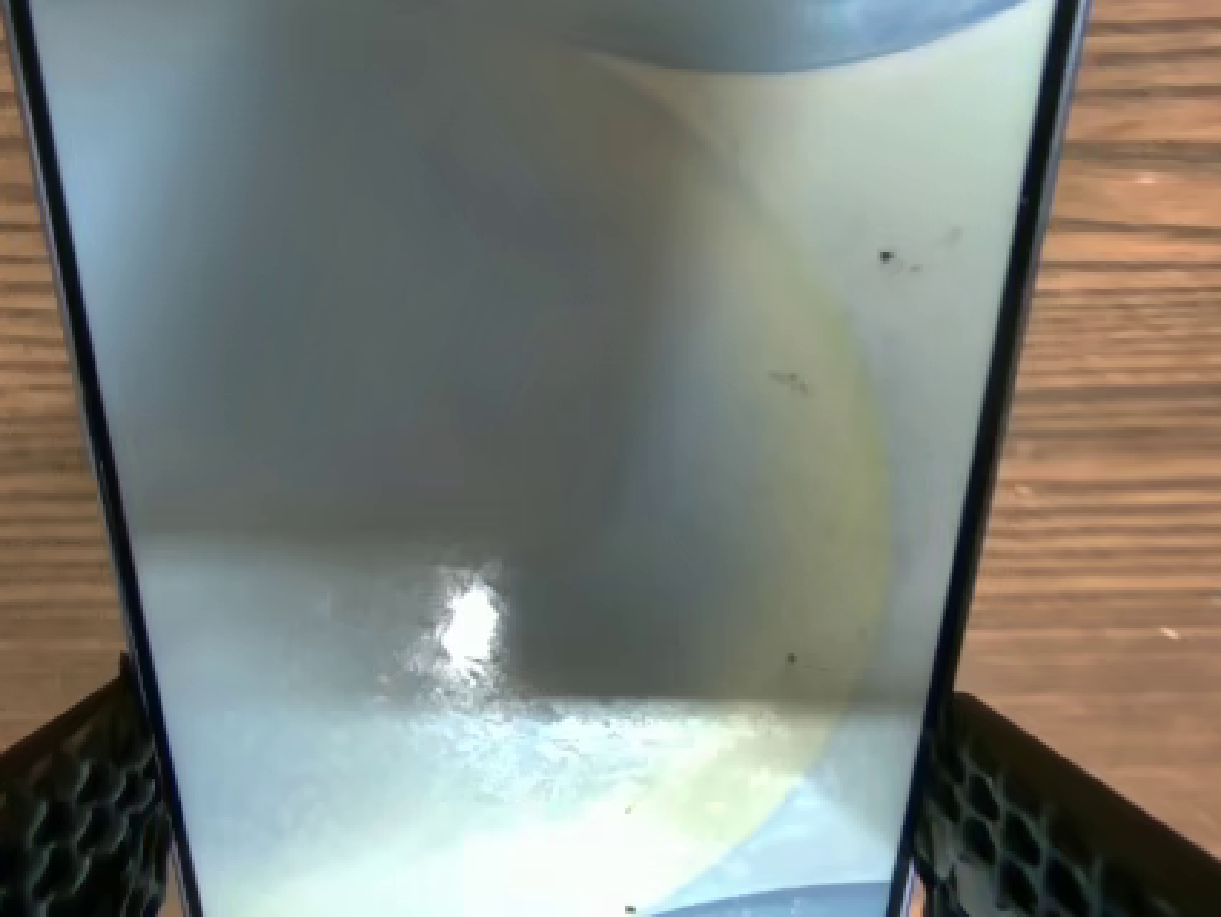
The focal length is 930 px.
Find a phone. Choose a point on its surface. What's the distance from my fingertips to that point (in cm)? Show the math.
Where the fingertips would meet: pixel (549, 732), depth: about 9.5 cm
Phone: pixel (546, 170), depth: about 6.9 cm
Ahead = object depth - fingertip depth = 6.9 - 9.5 = -2.6 cm
Right of the fingertips: about 0.0 cm
Down from the fingertips: about -5.1 cm
Distance = sqrt(ahead^2 + right^2 + down^2) = sqrt((-2.6)^2 + 0.0^2 + (-5.1)^2) = 5.7 cm
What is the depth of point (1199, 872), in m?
0.059
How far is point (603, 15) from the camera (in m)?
0.065
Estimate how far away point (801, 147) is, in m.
0.068
